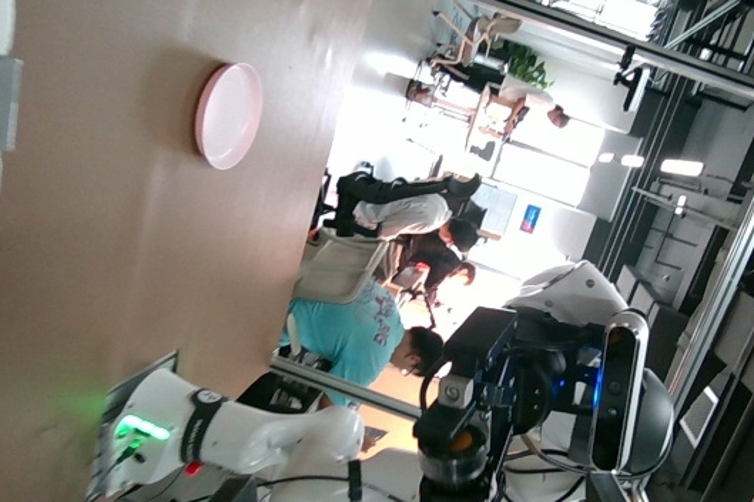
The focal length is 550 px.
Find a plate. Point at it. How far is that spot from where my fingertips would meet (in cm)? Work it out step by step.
Where the fingertips would meet: at (426, 483), depth ≈ 16.4 cm
Plate: at (230, 110), depth ≈ 95.0 cm
Ahead = object depth − fingertip depth = 95.0 − 16.4 = 78.6 cm
Right of the fingertips ≈ -38.8 cm
Down from the fingertips ≈ -34.5 cm
Straight-line distance = √(ahead² + right² + down²) = √(78.6² + (-38.8)² + (-34.5)²) = 94.2 cm
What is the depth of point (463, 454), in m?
0.441
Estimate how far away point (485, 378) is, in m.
0.461
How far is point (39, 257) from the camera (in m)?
0.656
